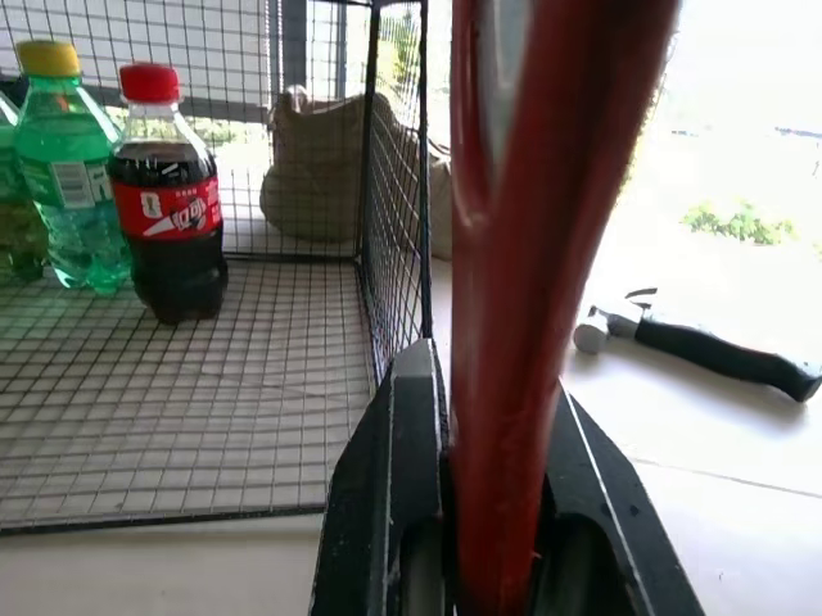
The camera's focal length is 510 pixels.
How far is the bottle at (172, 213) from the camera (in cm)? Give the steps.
Real size ≈ 15.1 cm
Endpoints: (139, 64), (196, 319)
Apparent size = √((196 − 139)² + (319 − 64)²) = 261 px
Depth = focal length × real size / apparent size = 510 × 15.1 / 261 = 29.5 cm
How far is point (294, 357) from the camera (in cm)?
32.2
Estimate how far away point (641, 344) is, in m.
0.384
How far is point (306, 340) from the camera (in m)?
0.339
